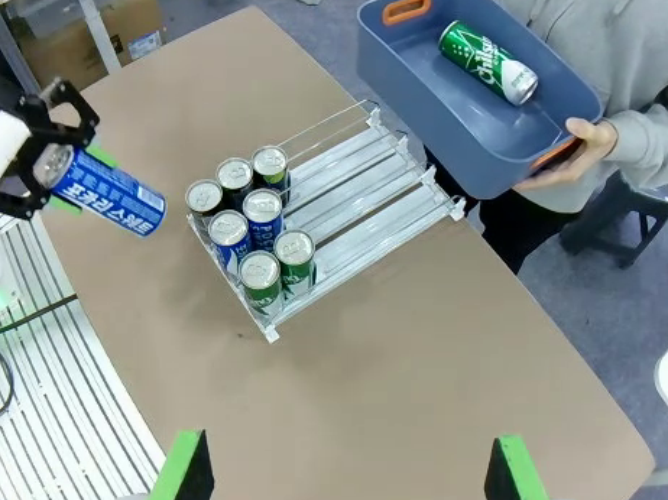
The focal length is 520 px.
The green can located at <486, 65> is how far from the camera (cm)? 62.8 cm
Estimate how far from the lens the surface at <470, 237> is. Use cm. 83.0 cm
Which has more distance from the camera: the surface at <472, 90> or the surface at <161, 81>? the surface at <161, 81>
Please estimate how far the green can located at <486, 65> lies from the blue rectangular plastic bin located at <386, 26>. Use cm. 14.4 cm
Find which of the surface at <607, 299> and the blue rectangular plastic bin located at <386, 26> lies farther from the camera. the surface at <607, 299>
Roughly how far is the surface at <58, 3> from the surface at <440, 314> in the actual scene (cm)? 183.3 cm
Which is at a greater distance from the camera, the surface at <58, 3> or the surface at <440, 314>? the surface at <58, 3>
